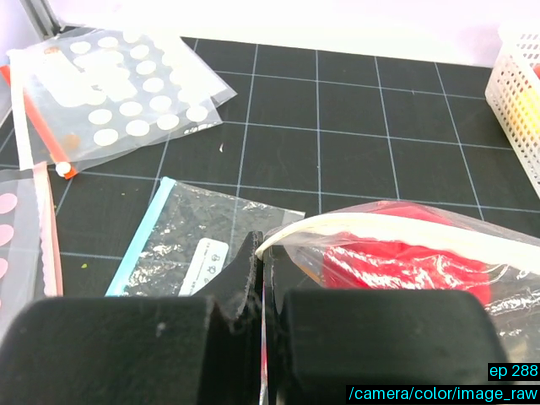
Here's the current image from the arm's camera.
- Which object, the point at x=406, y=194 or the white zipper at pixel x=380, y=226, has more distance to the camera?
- the point at x=406, y=194
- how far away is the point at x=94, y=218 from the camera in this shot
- 38.0 centimeters
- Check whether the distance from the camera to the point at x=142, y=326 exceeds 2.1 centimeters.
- yes
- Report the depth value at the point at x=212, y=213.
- 39.5 centimeters
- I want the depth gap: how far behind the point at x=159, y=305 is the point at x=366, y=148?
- 43.5 centimeters
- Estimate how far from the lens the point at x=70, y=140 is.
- 42.2 centimeters
